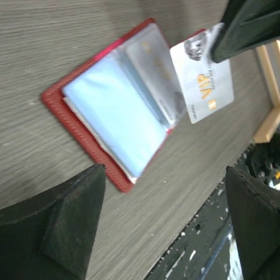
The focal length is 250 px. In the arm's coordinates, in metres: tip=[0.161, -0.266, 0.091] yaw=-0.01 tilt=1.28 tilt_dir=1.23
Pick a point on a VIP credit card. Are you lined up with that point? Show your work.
VIP credit card: at (204, 78)
Going straight down, the gripper lands at: (92, 181)
Offset right in the image: about 0.071 m
Offset up in the image: about 0.096 m
Image right, in the arm's axes = (cos(yaw), sin(yaw)) = (cos(-0.01), sin(-0.01)) = (1.000, -0.010)
Image up, in the arm's axes = (-sin(yaw), cos(yaw)) = (0.010, 1.000)
Move = offset right * image right + offset up * image up = 0.071 * (1.000, -0.010) + 0.096 * (0.010, 1.000) = (0.072, 0.095) m
New position = tip + move = (0.161, -0.266) + (0.072, 0.095) = (0.233, -0.171) m
Length of the move = sqrt(0.072^2 + 0.095^2) = 0.119 m
Lined up (within 0.02 m)? 0.119 >= 0.02, so no
